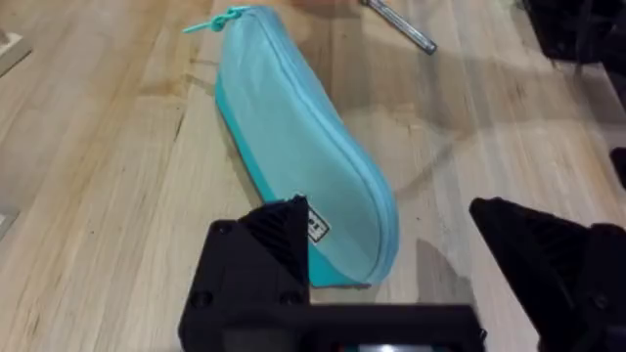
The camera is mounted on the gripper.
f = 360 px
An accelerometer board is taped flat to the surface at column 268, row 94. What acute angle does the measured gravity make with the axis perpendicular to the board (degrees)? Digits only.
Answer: 60
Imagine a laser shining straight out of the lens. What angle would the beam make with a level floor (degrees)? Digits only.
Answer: 60
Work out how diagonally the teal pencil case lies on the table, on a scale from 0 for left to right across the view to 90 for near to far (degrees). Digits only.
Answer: 62
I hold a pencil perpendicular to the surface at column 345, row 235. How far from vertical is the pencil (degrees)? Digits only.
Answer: 58
